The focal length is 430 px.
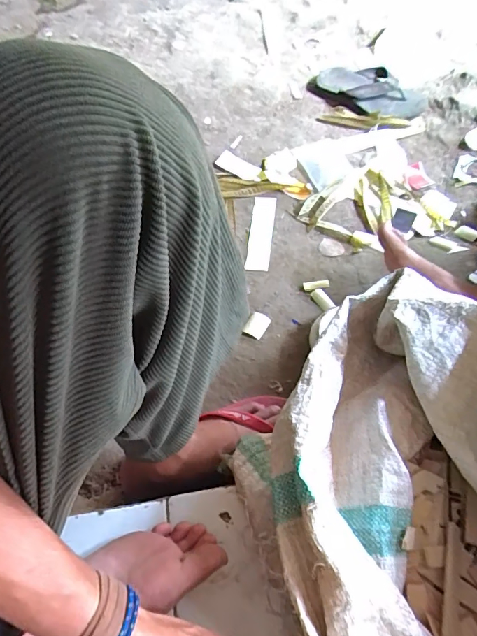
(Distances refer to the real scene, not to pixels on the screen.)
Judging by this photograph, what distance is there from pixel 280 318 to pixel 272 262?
138mm

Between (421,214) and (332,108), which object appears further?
(332,108)

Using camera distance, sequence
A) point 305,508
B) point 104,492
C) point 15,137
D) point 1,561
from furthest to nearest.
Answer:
point 104,492 > point 305,508 > point 1,561 > point 15,137

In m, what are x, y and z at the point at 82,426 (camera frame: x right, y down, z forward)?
(-0.094, 0.065, 0.257)

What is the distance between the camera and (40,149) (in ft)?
0.559

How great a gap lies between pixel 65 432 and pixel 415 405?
348mm

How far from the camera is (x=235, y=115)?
3.344 ft

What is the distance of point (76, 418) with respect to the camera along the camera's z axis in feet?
0.834

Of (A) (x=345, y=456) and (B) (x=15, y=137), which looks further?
(A) (x=345, y=456)

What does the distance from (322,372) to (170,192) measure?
11.22 inches

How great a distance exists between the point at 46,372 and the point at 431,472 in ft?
1.305

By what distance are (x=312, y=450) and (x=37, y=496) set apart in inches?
8.83

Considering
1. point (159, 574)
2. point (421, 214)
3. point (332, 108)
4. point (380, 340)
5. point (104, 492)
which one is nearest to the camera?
point (159, 574)

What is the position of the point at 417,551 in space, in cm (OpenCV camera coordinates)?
(16.9, 22.0, 40.5)

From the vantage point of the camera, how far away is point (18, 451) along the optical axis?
256 mm

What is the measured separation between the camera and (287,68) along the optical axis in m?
1.078

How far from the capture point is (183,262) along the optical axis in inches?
10.17

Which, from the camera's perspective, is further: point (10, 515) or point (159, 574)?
point (159, 574)

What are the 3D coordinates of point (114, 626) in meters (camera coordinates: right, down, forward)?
(-0.079, 0.196, 0.273)

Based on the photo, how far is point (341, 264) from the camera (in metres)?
0.790

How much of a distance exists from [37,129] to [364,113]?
3.091 feet

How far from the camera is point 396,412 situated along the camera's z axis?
1.424 ft

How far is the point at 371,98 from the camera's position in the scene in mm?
969
